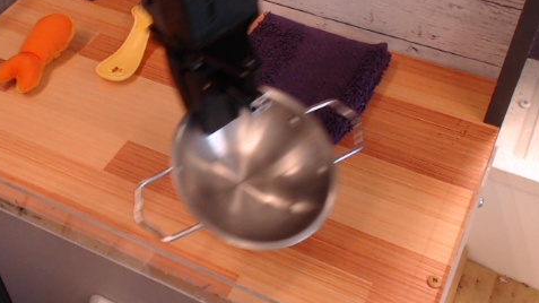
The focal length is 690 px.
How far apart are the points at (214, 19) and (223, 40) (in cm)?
1.2
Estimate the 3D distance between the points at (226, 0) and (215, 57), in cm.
3.1
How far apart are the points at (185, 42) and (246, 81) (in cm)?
3.9
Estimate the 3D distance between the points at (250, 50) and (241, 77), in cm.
2.0
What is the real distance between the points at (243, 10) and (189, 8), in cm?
3.6
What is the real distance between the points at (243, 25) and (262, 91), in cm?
3.9
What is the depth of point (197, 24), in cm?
35.1
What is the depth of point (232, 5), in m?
0.36
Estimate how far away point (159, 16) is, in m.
0.39
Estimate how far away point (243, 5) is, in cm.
36.5
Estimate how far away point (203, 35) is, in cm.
35.7
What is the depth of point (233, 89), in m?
0.36
